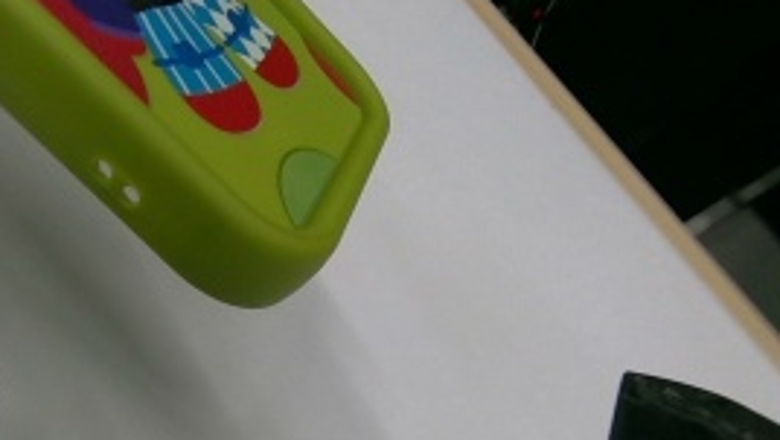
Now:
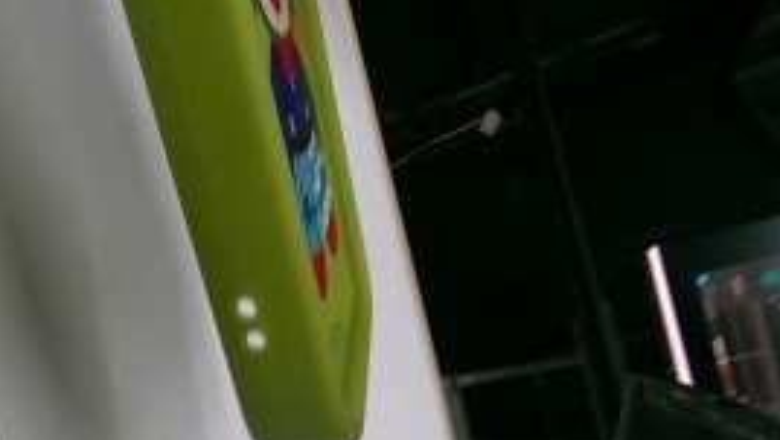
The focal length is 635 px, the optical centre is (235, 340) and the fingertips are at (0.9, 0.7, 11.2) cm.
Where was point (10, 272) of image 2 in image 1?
[64, 283]
